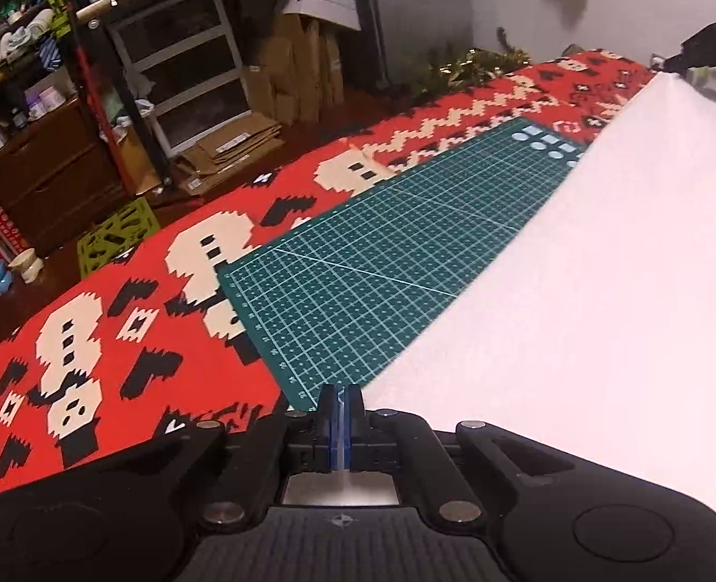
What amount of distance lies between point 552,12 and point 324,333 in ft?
5.561

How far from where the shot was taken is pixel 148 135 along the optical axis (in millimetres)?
1119

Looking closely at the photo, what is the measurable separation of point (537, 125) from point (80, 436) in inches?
16.20

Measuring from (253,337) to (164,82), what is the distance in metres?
1.576

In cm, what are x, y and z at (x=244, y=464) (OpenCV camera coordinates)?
(-2.3, 3.5, 7.3)

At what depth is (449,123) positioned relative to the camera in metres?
0.326

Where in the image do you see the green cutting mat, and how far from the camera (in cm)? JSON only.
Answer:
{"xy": [387, 250], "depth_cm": 23.0}

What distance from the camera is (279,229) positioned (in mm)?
262

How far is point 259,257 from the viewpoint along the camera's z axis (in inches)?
9.53

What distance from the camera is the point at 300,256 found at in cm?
23.7

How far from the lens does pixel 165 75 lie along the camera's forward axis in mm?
1293

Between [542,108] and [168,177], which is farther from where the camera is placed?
[168,177]

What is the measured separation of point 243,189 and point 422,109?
0.183 m

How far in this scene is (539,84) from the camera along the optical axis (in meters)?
0.368

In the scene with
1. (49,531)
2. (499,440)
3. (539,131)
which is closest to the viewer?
(49,531)

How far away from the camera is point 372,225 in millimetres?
246

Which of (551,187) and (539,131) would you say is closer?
(551,187)

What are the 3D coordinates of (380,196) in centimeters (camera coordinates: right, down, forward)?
(1.5, -6.3, 26.3)
